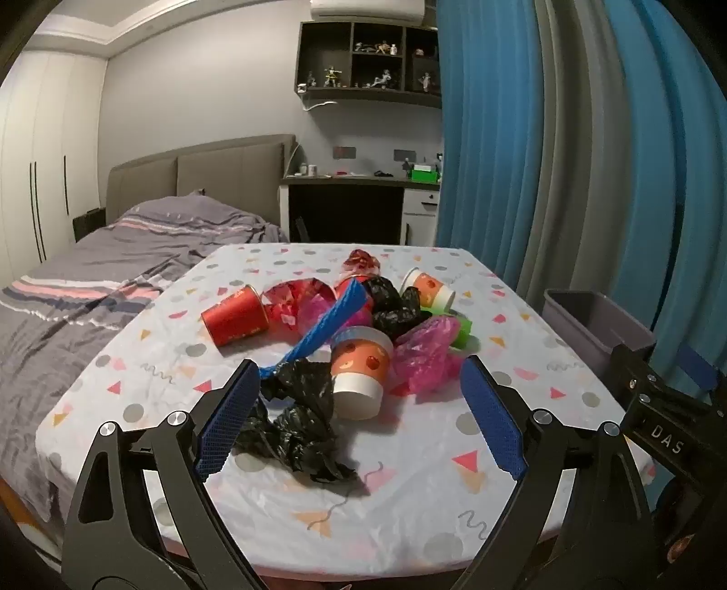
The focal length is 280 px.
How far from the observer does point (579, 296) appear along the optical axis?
1.600 feet

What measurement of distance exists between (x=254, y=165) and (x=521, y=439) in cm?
197.4

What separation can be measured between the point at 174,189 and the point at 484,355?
2240 millimetres

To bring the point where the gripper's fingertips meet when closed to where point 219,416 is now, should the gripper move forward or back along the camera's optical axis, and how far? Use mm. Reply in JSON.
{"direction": "back", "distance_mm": 60}

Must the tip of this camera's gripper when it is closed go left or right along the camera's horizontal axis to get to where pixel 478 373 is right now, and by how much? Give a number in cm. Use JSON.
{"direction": "right", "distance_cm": 4.5}

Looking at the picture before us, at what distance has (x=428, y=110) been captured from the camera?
1.755 m

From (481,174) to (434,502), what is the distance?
1.099 m

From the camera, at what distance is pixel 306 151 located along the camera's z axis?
1.866 m

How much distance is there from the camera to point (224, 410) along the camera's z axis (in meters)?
0.075

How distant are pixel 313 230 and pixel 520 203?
1.425 metres

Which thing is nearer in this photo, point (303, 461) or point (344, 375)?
point (303, 461)

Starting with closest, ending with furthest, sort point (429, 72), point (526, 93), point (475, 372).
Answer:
point (475, 372) → point (526, 93) → point (429, 72)

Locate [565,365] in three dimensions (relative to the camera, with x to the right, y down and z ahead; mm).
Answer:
(313, 116, 326)

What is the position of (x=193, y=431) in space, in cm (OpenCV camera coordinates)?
(-4.8, 4.1, 6.2)

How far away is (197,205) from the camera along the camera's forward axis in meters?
1.529

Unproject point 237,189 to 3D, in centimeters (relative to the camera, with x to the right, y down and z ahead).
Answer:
(-83.4, -67.8, 166.6)

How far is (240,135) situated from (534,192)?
201.3 cm

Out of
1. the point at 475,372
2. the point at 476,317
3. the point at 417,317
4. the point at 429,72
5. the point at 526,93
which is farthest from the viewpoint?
the point at 429,72

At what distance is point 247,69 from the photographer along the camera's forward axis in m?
1.506

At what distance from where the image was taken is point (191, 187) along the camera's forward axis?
165.7 centimetres

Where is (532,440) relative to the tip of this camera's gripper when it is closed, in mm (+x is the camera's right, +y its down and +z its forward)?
(51, 10, -70)

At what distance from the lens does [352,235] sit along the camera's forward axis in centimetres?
178.9

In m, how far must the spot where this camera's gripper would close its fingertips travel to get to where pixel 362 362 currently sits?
0.135

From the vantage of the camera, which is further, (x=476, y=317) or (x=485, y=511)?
(x=476, y=317)

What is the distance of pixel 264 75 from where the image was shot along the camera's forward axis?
5.080 feet

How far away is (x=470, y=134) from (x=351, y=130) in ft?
3.565
